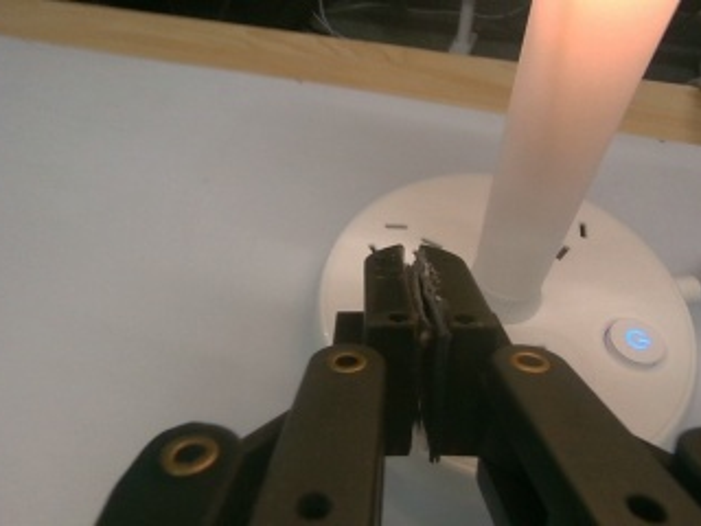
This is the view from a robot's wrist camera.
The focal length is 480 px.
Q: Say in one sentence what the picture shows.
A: A black gripper is in front of a white, round-based object with a glowing upright column, standing on a pale surface.
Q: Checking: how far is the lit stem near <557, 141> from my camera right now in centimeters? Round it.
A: 10
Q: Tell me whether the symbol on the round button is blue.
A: Yes, it's blue.
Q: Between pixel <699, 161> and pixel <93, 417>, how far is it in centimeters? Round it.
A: 29
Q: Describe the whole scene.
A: A black two-fingered gripper reaches in from the bottom of the view over a pale surface with a wooden edge. Beyond it is a white round base with a pale upright column that glows warm orange toward the top, and a round button with a blue symbol. A few small dark pieces are scattered on the base.
